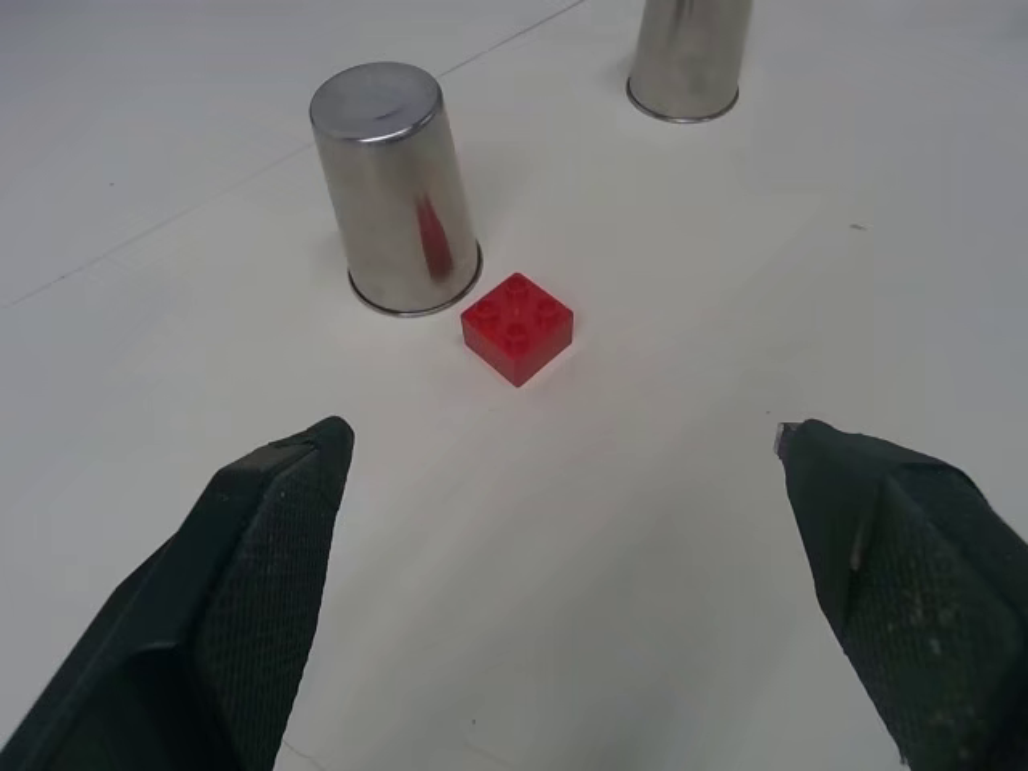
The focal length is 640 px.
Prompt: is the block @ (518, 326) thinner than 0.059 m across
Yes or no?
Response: yes

